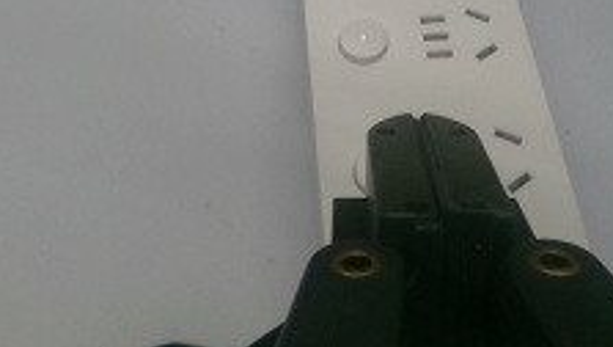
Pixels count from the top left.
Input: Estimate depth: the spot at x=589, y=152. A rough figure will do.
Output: About 20 cm from the camera.
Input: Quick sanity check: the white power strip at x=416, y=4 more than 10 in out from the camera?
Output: No
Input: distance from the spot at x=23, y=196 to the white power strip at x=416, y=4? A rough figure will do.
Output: Around 14 cm, point to point.
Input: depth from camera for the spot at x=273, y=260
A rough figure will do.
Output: 19 cm, roughly.
